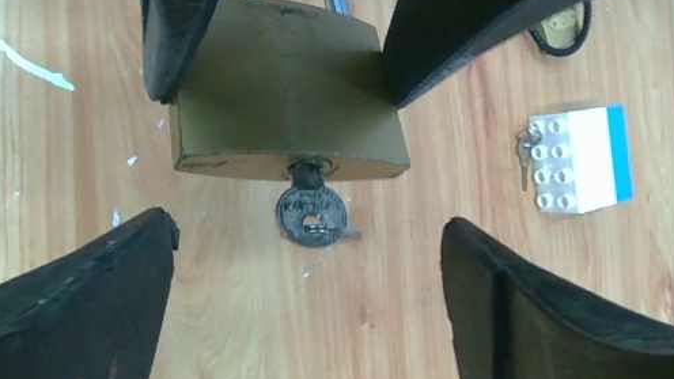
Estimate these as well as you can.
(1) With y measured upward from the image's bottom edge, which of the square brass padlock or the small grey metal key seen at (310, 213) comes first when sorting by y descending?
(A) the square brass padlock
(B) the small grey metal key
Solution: (A) the square brass padlock
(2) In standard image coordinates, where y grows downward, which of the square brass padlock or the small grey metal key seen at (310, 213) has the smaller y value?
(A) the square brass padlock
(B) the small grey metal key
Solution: (A) the square brass padlock
